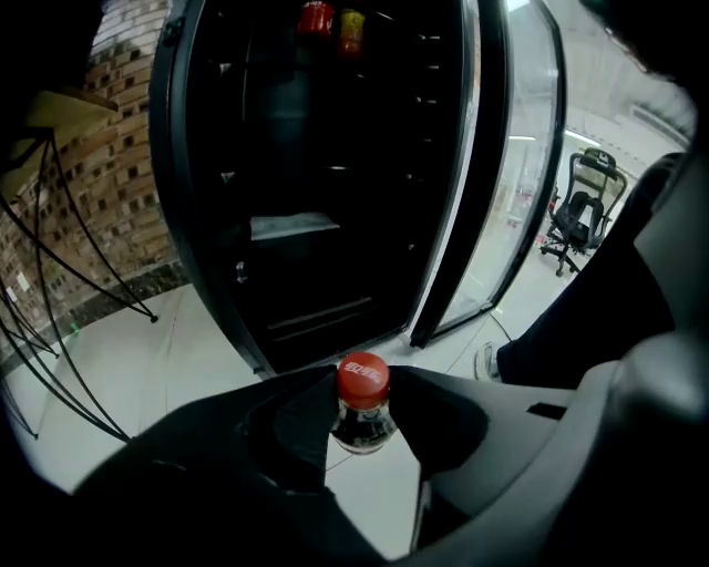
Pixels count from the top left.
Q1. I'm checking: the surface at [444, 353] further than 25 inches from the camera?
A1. no

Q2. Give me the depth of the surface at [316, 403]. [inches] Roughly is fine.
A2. 3

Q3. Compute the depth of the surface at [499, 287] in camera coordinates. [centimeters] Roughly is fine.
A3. 51

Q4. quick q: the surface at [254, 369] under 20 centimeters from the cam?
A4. no

